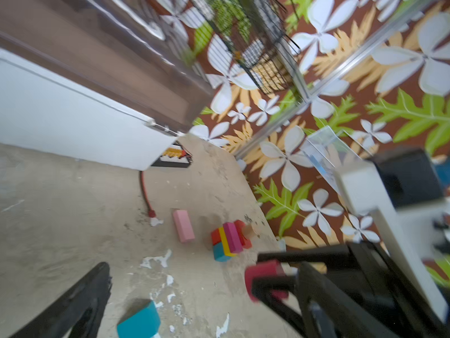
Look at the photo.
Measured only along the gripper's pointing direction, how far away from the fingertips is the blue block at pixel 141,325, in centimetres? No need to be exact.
About 7 cm, forward only.
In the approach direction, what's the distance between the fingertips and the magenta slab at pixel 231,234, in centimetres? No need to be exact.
Still 25 cm.
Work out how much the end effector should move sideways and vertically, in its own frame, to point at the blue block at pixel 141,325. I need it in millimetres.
Move 74 mm left and 178 mm down.
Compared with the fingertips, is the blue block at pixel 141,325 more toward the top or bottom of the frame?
The blue block at pixel 141,325 is closer to the bottom edge than the fingertips.
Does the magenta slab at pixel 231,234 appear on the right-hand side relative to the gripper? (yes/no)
yes
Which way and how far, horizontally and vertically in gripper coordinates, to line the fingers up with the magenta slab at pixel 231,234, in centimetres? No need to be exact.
Go 7 cm right and 22 cm down.
